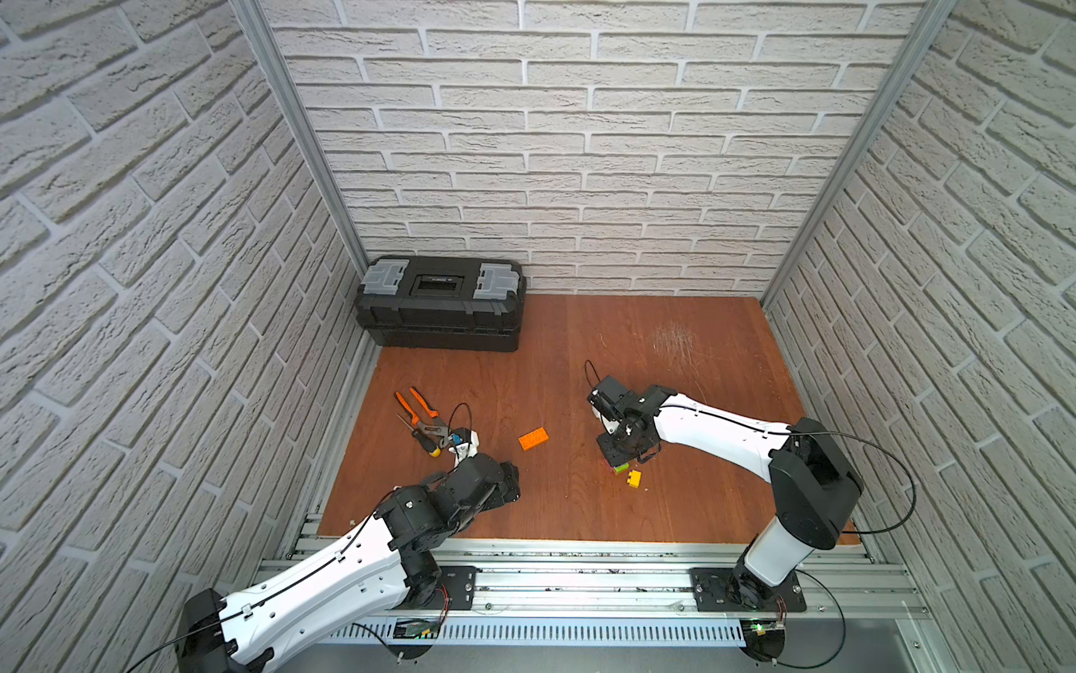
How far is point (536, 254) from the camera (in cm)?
114.4
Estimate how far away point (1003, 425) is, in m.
0.604
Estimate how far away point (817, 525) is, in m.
0.456
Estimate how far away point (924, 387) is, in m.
0.734
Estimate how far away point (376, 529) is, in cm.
52.4
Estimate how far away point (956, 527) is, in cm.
67.9
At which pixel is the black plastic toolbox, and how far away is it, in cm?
(444, 302), 98.4 cm
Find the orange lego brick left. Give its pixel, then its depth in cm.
(538, 436), 94.7 cm
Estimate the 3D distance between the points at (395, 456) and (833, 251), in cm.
114.1
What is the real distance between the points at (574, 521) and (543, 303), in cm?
62.8
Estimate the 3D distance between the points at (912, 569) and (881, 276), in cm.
56.9
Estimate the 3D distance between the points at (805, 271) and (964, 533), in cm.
66.0
